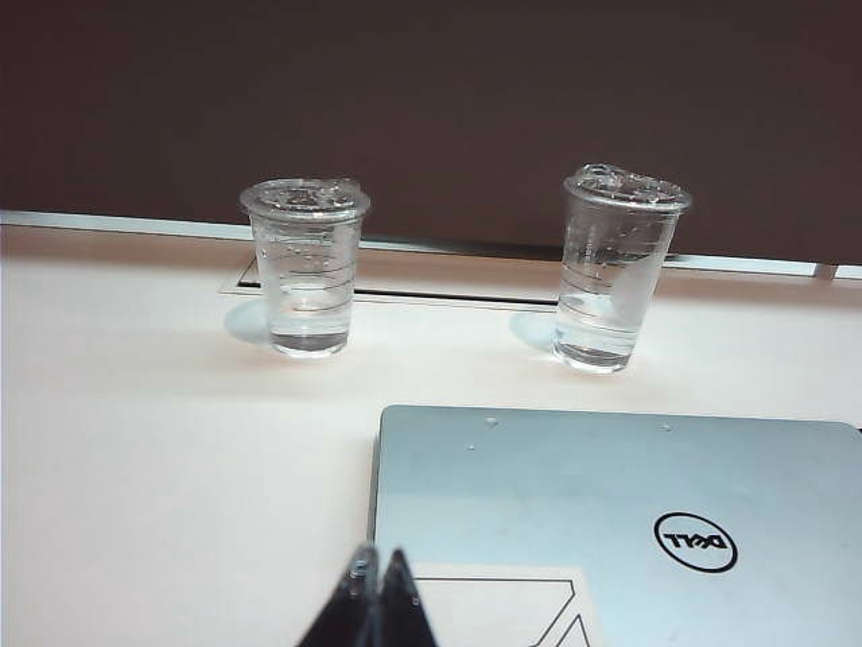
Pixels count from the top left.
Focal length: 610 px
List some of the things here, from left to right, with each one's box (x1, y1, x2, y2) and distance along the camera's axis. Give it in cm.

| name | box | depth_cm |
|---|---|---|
| clear plastic cup | [240, 179, 370, 357] | 43.3 |
| silver Dell laptop | [370, 406, 862, 647] | 31.9 |
| clear plastic cup | [554, 164, 692, 373] | 44.0 |

